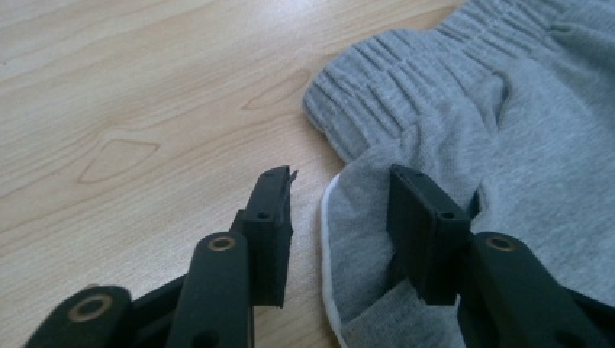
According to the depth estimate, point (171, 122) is 13 centimetres from the camera.
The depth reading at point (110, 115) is 13 centimetres.
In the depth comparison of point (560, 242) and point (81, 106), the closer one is point (560, 242).
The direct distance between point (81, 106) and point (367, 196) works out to 12 centimetres.
